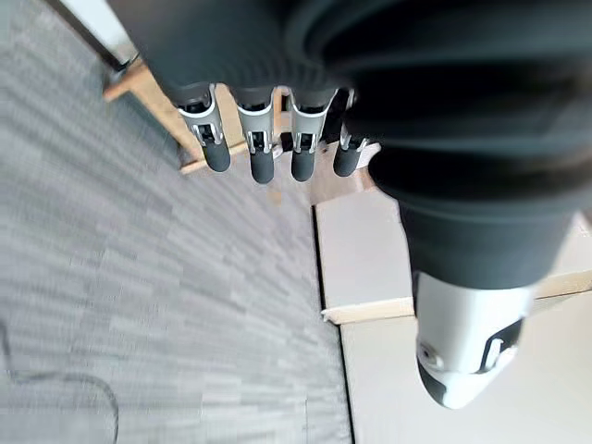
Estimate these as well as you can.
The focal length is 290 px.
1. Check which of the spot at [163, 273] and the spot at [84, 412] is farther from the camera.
spot at [163, 273]
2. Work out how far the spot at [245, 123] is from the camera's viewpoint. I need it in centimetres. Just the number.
14.8
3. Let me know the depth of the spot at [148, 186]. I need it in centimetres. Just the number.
83.6
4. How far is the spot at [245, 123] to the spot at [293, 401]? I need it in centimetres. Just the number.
141.8
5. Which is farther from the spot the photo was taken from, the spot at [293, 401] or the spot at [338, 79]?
spot at [293, 401]
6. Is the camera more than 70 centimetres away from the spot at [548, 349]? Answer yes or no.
yes
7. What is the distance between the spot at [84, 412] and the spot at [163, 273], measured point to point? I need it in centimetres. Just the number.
34.9
